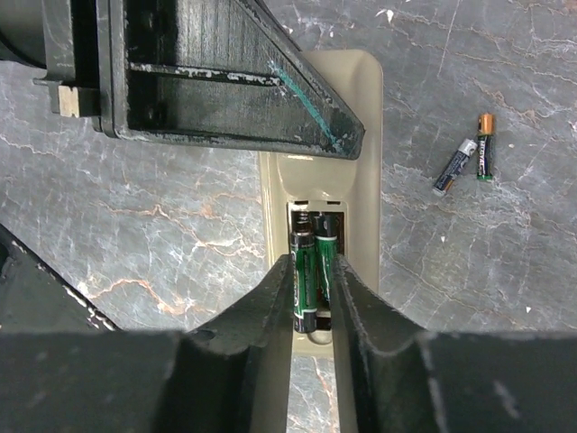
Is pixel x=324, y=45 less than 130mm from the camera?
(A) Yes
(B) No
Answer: B
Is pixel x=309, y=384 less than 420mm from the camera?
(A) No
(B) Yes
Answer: B
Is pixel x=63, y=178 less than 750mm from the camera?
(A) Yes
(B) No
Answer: A
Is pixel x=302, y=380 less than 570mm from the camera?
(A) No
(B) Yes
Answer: B
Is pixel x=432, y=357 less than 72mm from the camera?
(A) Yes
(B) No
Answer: A
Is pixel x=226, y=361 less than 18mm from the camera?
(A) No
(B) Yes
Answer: A
